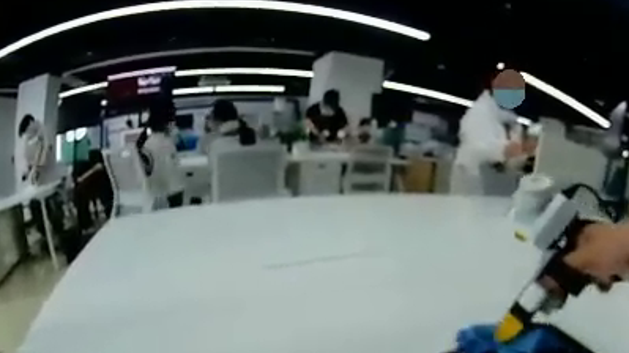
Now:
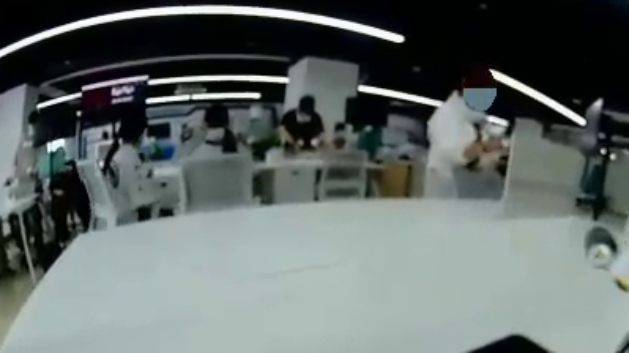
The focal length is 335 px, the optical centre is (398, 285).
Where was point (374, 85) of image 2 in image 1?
[399, 82]
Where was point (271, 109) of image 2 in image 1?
[295, 102]
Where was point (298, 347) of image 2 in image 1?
[345, 327]
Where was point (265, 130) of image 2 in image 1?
[288, 123]
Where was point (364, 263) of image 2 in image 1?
[400, 254]
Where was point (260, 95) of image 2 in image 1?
[284, 88]
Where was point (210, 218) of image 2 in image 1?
[237, 207]
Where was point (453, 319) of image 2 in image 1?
[486, 307]
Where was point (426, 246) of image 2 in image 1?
[457, 240]
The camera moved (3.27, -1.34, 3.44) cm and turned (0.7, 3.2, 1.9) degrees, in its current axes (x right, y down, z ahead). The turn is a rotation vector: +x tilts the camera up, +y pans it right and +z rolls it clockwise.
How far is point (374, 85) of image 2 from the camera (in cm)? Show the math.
In image 1: (399, 82)
Lens distortion: too large to triangulate
Estimated depth: about 458.2 cm
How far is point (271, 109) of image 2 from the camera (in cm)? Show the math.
In image 1: (295, 102)
Lens distortion: too large to triangulate
Estimated depth: about 448.9 cm
